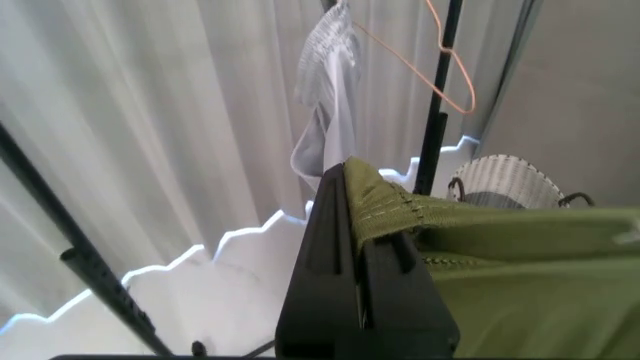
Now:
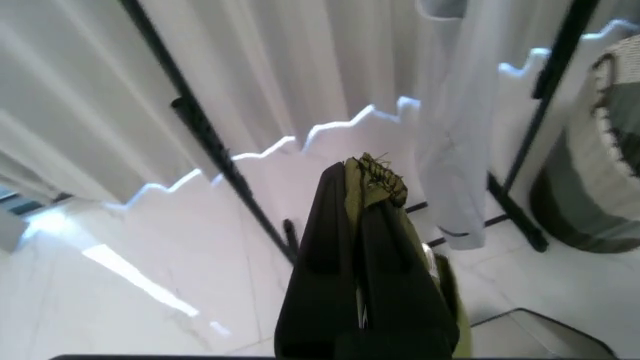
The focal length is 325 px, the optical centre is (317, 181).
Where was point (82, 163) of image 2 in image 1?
out of view
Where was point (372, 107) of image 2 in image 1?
[282, 212]
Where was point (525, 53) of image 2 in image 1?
[406, 161]
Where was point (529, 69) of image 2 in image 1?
[410, 174]
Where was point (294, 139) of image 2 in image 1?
[204, 248]
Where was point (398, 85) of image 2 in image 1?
[304, 192]
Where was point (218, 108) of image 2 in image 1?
[119, 223]
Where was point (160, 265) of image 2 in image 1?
out of view
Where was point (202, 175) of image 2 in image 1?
[93, 296]
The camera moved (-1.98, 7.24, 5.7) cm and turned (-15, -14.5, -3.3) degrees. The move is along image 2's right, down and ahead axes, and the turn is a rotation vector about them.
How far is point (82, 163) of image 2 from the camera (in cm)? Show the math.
Same point in image 1: out of view, so can't triangulate
Depth ≈ 118.7 cm
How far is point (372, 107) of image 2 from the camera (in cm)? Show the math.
Same point in image 1: (282, 212)
Lens distortion: small
Corrected for the turn = (282, 212) rotated by (15, 14.5, 3.3) degrees = (366, 126)
Shift in y = 126 − 107 = 19 px
Pixels from centre = 126 − 181 = -55 px
Depth = (focal length × move down − pixels from centre × move ahead) ÷ shift = (325 × 7.24 − (-55) × 5.7) ÷ 19 = (2353 − (-313.5)) ÷ 19 = 2666.5 ÷ 19 = 140.3 cm
